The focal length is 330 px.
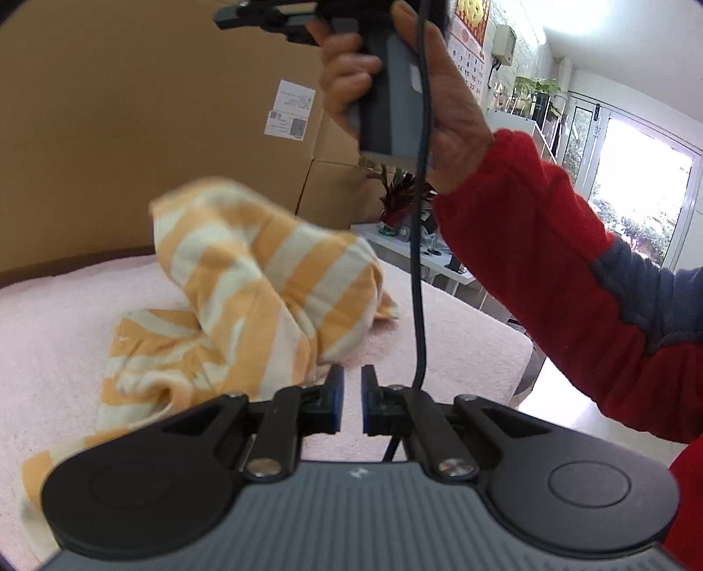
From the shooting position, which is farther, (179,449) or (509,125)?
(509,125)

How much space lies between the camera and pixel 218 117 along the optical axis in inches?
14.91

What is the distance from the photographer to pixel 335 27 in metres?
0.168

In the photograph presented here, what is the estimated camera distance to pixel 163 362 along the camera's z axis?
23.6 cm

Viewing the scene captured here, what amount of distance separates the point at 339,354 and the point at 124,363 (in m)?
0.196

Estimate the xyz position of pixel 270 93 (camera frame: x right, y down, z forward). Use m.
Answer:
(-0.138, -0.299, 0.417)

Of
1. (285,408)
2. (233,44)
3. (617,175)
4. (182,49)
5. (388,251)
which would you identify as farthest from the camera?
(617,175)

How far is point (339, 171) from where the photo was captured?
63.0 cm

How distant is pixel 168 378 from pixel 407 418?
0.212 meters

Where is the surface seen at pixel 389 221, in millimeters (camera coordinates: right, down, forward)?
(63, -160, 737)

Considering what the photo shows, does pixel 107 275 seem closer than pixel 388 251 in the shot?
Yes

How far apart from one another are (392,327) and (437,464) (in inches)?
12.89

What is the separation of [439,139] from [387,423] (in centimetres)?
14.9

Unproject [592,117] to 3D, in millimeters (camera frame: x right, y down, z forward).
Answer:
(1609, -1205, 1611)

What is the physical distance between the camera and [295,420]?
80 mm

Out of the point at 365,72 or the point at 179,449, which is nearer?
the point at 179,449

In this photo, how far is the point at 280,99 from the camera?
0.435 m

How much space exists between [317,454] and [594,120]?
2526 mm

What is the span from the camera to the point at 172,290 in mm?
330

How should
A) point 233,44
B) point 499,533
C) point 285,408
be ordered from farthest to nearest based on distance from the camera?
point 233,44, point 285,408, point 499,533

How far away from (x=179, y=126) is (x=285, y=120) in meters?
0.179

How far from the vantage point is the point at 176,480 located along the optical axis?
5.0 cm

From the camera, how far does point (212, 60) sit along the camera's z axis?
12.63 inches
